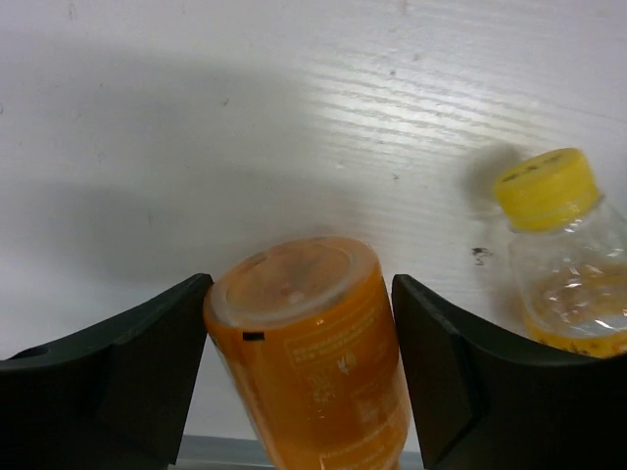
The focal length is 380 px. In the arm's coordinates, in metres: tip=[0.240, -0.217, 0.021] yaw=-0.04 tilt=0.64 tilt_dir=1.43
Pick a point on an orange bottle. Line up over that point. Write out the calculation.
Orange bottle: at (299, 320)
Spot straight below the gripper: (301, 282)
Error right in the picture ~ -0.001 m
Error up in the picture ~ 0.006 m (measured parallel to the ground, though from here the point appears below the landing spot)
Picture right, in the arm's axes = (cos(yaw), sin(yaw)) = (cos(-0.04), sin(-0.04)) = (0.999, -0.040)
Picture up, in the arm's axes = (-sin(yaw), cos(yaw)) = (0.040, 0.999)
Move = error right * picture right + error up * picture up = -0.001 * (0.999, -0.040) + 0.006 * (0.040, 0.999) = (-0.001, 0.006) m
Target = tip + move = (0.240, -0.217) + (-0.001, 0.006) = (0.239, -0.211) m
Length of the move = sqrt((-0.001)**2 + 0.006**2) = 0.006 m
Lined up before moving (within 0.02 m)? 0.006 < 0.02, so yes
